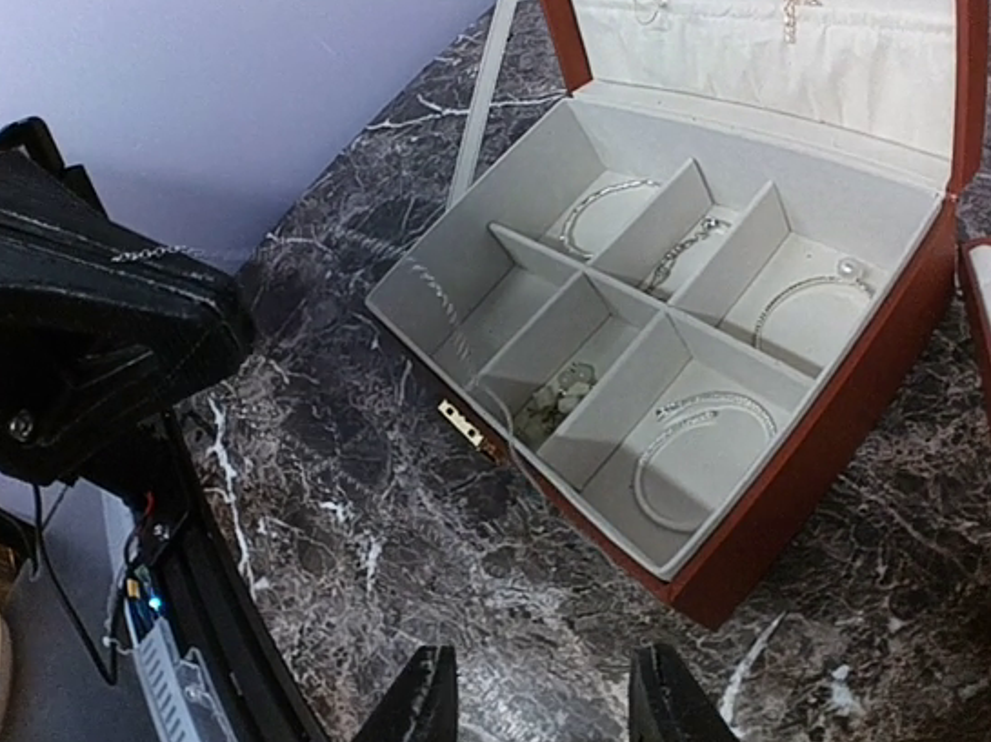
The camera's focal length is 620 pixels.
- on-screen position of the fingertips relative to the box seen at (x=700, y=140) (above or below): Below.
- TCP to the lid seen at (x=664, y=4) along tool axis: 24 centimeters.
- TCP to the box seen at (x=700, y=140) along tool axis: 24 centimeters.
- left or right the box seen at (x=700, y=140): Right.
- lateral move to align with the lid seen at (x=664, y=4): 6 centimeters right.
